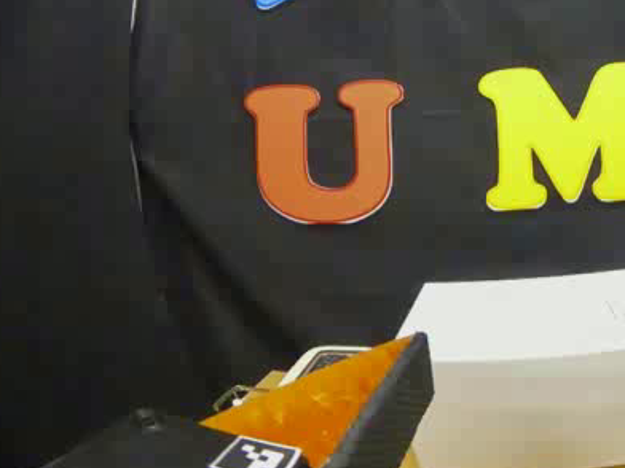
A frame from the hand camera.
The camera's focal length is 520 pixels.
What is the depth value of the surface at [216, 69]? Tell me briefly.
In camera coordinates, the surface at [216, 69] has a depth of 97.0 centimeters.
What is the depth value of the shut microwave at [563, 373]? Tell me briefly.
In camera coordinates, the shut microwave at [563, 373] has a depth of 46.9 centimeters.
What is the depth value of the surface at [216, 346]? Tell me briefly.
In camera coordinates, the surface at [216, 346] has a depth of 109.5 centimeters.
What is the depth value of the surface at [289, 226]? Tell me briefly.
In camera coordinates, the surface at [289, 226] has a depth of 98.2 centimeters.
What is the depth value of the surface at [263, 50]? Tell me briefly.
In camera coordinates, the surface at [263, 50] has a depth of 94.8 centimeters.
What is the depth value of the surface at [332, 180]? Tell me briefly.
In camera coordinates, the surface at [332, 180] has a depth of 94.7 centimeters.
